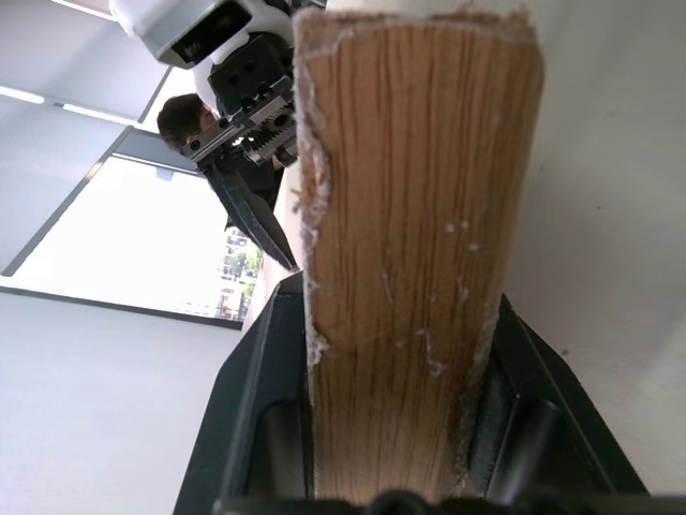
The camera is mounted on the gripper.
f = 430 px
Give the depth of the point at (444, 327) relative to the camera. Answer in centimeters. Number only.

6.2

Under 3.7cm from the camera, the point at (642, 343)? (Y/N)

N.

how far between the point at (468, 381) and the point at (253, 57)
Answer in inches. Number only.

7.0

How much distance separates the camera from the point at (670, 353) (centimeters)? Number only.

7.3

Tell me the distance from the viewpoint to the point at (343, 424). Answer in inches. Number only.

2.7

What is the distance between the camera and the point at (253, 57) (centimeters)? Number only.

19.1

